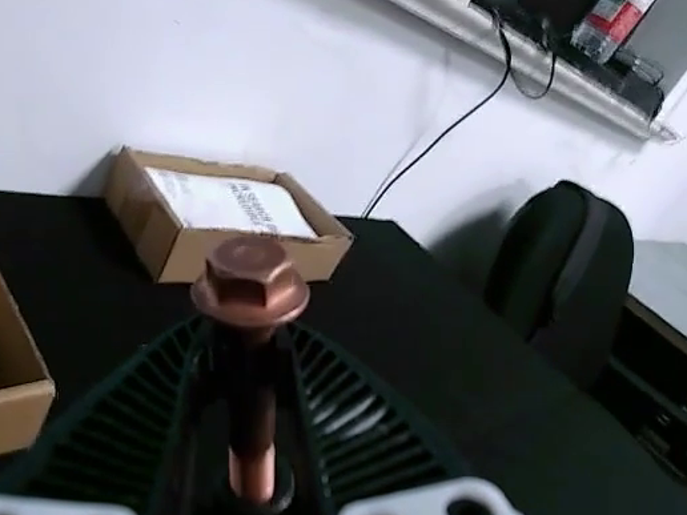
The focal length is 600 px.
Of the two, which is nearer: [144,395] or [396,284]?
[144,395]

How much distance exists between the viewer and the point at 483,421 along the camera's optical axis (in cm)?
51.0

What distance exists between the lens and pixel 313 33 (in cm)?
51.4

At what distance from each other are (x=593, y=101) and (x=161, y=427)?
1.013 m

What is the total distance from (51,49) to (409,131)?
1.390 feet

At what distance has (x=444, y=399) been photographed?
0.506 m

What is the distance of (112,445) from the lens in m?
0.084

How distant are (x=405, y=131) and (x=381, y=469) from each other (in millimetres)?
644

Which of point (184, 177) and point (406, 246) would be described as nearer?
point (184, 177)

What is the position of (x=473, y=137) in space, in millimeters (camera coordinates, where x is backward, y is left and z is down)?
(-812, -172, -159)

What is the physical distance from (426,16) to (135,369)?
56.8 centimetres

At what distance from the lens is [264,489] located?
0.144 m

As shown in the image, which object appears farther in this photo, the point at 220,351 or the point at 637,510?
the point at 637,510

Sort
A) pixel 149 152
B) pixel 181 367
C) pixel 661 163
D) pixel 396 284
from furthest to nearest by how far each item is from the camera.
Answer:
1. pixel 661 163
2. pixel 396 284
3. pixel 149 152
4. pixel 181 367

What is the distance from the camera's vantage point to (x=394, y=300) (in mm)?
592

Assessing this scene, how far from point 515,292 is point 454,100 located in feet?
0.975

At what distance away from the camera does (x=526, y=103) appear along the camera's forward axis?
33.49 inches

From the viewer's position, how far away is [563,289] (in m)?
0.920

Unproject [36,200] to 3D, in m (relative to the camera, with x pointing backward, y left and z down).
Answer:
(-0.433, 0.227, -0.042)

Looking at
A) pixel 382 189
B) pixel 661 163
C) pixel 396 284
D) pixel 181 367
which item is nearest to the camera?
pixel 181 367

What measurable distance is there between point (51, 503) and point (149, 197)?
392 mm

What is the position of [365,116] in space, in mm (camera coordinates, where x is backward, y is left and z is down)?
(-635, -23, -149)

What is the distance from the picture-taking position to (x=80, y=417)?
8.7 centimetres
